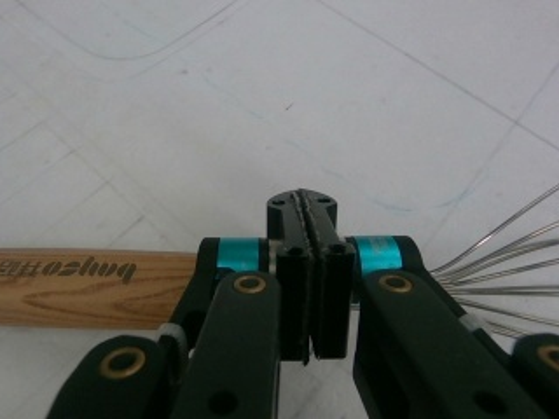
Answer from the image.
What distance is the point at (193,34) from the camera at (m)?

The camera is 0.165 metres from the point at (193,34).

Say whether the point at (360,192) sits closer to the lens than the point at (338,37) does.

yes

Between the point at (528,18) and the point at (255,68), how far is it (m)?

They're about 0.138 metres apart.

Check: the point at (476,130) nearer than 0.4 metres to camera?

yes

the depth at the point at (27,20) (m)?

Close to 0.160 metres.

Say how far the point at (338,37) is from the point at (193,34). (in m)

I get 0.065 metres.

